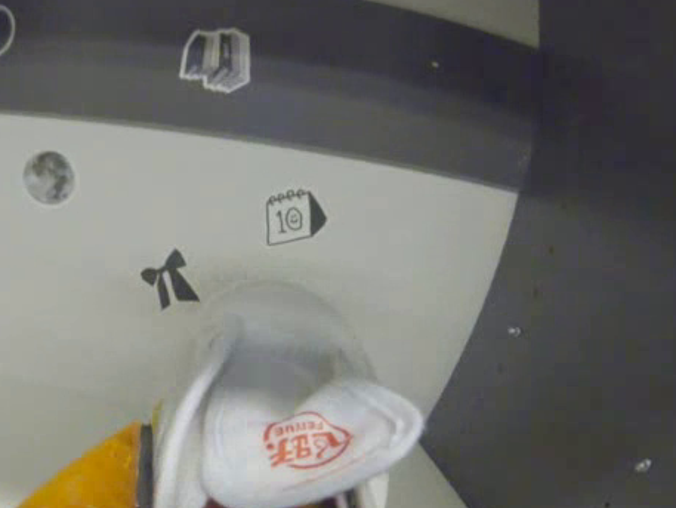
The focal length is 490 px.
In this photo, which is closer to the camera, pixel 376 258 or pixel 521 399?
pixel 521 399

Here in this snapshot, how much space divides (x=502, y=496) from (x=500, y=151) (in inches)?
10.15

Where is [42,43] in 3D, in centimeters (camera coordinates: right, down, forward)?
(-18.3, -16.3, 24.0)

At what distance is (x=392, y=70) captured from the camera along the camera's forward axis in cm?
29.7

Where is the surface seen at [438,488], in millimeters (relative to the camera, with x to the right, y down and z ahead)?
(94, 194, 318)

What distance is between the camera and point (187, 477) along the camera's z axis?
0.105 m

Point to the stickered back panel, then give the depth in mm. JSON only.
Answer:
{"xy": [166, 218], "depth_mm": 298}

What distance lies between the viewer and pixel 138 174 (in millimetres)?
285

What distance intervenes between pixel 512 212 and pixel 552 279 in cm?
7.6

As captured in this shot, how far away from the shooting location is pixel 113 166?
28.0 centimetres

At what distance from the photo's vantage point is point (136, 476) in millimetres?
105

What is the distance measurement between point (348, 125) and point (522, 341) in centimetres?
19.8

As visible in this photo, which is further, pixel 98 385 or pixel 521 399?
pixel 98 385

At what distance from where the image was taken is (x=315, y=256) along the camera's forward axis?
327mm

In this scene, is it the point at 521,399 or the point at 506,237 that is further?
the point at 506,237

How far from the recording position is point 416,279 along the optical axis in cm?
34.6

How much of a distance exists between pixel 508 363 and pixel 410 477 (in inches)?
4.83

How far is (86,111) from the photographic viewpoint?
0.264 meters
